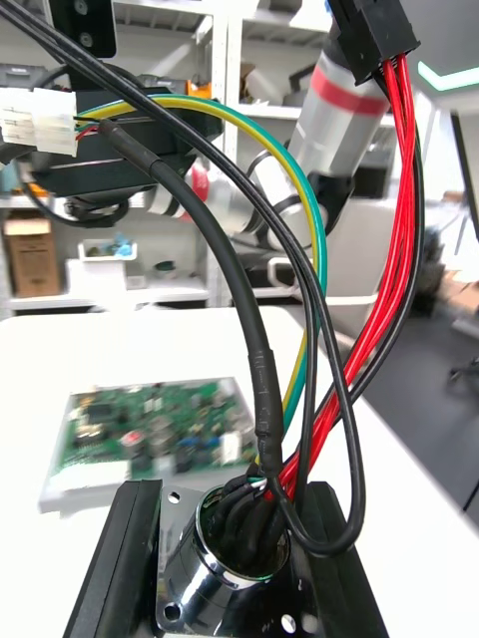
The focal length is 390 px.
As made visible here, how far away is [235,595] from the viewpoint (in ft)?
0.28

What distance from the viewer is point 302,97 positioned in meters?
2.48

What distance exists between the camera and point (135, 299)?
263.1cm

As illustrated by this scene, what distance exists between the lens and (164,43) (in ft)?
7.72

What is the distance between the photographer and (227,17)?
83.95 inches

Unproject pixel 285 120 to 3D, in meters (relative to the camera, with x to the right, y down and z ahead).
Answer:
(0.331, -1.319, 2.592)

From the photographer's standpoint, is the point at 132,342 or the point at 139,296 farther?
the point at 139,296

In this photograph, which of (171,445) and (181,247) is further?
(181,247)

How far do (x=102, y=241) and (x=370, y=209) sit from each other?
1.76 m

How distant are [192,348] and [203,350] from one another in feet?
0.09

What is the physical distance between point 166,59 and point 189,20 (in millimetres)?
282

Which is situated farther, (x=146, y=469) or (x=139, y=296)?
(x=139, y=296)

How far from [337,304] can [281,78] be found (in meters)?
1.94

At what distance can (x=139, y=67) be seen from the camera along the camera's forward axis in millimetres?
2365

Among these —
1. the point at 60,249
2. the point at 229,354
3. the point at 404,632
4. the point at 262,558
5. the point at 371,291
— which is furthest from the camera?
the point at 60,249

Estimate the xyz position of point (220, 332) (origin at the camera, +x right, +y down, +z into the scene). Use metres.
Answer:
(-0.040, 0.037, 0.988)

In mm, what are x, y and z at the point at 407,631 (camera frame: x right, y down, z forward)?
(158, 291, 357)

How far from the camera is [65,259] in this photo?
2.62 meters

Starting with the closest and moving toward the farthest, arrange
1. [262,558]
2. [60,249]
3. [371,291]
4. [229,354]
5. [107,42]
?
[262,558] < [107,42] < [229,354] < [371,291] < [60,249]

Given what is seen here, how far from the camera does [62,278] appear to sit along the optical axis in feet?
8.57

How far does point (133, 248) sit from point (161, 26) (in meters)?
1.31

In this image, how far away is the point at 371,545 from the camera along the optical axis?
43.7cm

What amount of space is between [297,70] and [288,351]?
242.9 centimetres
